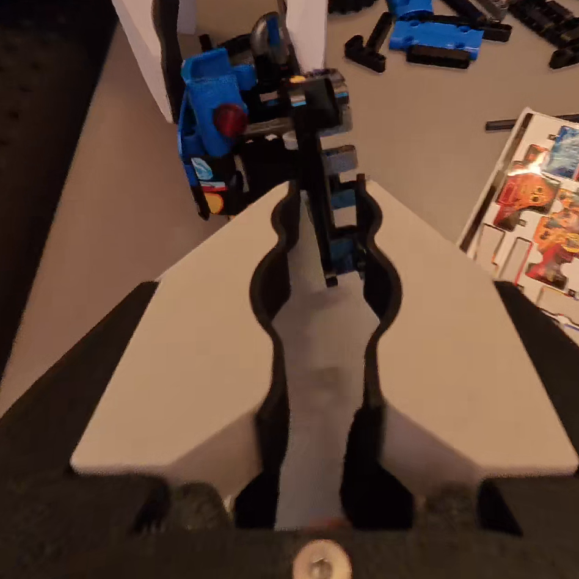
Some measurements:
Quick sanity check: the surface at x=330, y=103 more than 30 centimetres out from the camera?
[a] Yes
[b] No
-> b
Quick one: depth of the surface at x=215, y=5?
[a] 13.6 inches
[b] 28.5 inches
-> a
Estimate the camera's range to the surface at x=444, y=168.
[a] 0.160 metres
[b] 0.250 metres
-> b
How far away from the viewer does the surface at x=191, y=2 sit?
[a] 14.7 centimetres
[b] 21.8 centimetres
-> b
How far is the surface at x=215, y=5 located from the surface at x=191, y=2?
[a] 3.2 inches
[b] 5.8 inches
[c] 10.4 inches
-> b
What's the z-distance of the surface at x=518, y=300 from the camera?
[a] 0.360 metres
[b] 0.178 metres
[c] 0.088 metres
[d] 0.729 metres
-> c
